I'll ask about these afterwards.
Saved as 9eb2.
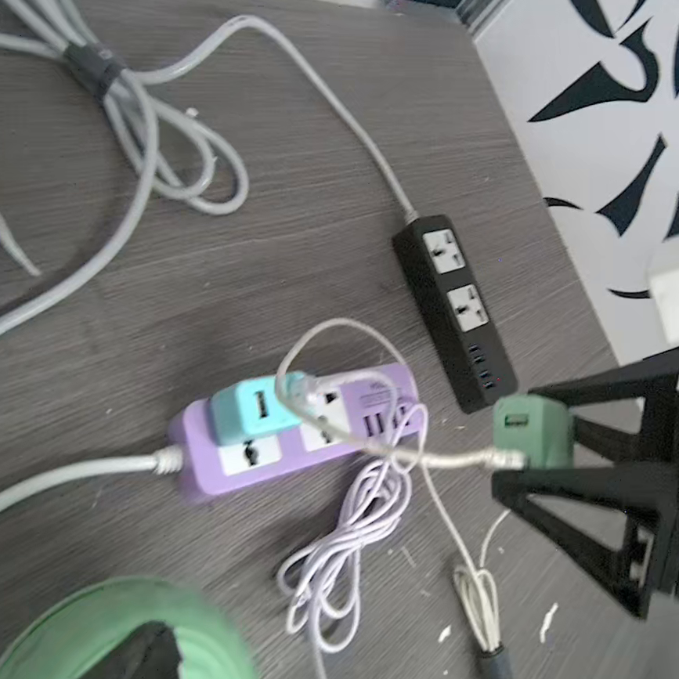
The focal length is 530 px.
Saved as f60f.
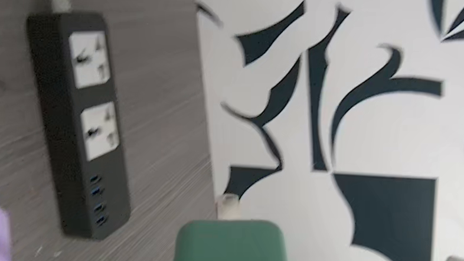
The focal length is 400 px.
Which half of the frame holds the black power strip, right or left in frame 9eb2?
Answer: right
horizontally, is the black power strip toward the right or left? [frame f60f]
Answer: left
